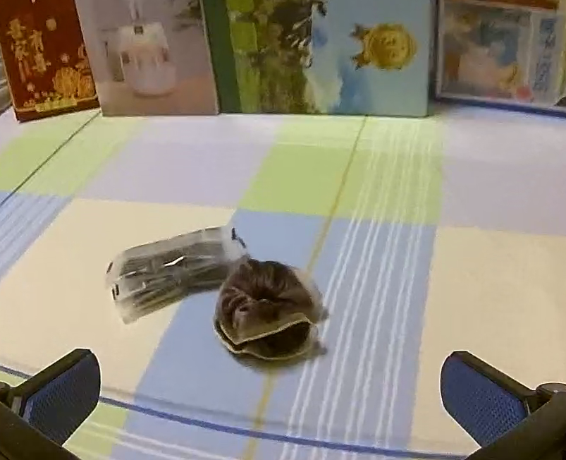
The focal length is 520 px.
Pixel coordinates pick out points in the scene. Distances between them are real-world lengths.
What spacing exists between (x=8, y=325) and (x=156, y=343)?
110 millimetres

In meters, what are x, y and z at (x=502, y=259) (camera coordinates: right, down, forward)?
(0.145, 0.019, 0.327)

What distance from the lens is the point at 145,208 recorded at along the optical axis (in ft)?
1.32

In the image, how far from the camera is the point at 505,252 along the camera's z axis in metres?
0.33

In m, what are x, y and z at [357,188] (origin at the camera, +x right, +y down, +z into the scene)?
(0.057, -0.032, 0.402)

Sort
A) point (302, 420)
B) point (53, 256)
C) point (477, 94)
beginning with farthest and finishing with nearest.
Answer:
point (477, 94), point (53, 256), point (302, 420)

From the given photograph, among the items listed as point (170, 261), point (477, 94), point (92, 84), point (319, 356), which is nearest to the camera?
point (319, 356)

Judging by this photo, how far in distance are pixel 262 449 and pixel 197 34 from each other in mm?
372

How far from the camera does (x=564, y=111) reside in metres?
0.47

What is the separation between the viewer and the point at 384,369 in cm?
27.2

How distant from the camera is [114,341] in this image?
29.9 cm

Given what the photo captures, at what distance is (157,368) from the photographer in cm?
28.3

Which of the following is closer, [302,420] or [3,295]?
[302,420]

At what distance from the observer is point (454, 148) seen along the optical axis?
1.430 ft

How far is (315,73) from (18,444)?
0.45 meters

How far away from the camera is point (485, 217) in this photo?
1.186 feet

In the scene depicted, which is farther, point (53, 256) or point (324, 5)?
point (324, 5)

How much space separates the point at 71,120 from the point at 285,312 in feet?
1.29

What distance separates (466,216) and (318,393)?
178 mm

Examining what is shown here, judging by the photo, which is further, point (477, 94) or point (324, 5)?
point (477, 94)

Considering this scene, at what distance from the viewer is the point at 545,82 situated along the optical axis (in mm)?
455

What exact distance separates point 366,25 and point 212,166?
182mm

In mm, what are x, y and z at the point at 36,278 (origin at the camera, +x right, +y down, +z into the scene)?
(-176, 35, 348)
